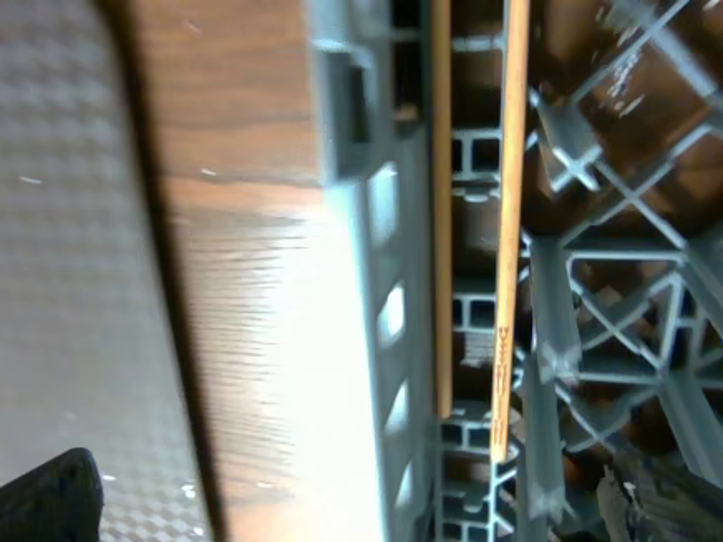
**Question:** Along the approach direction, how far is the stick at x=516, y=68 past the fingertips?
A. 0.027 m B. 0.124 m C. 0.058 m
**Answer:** B

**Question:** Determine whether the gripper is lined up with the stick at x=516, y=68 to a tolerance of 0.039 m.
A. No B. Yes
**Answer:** A

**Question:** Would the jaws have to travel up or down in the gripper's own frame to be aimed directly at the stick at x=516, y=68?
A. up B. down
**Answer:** A

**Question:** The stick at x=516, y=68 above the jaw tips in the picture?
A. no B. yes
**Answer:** B

